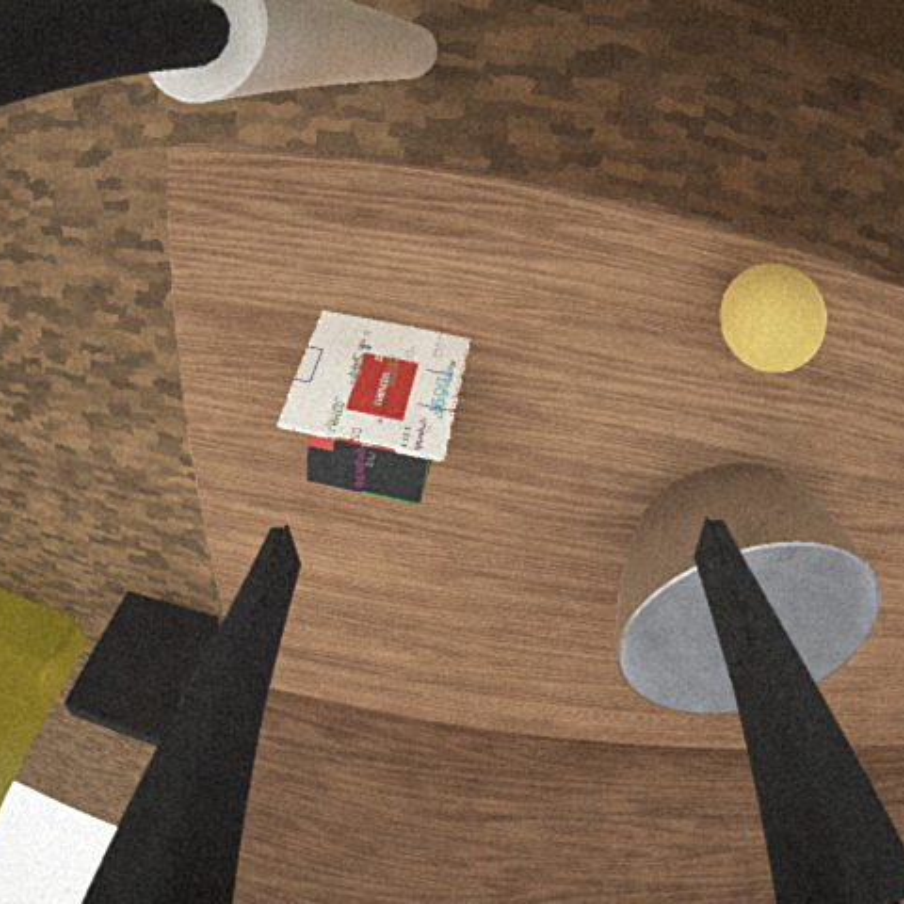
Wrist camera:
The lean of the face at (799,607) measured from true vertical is 14 deg.
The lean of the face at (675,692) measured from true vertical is 3 deg.
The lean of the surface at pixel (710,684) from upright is 6 deg.
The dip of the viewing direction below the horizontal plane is 54 deg.
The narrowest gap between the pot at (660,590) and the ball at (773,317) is 87 millimeters.
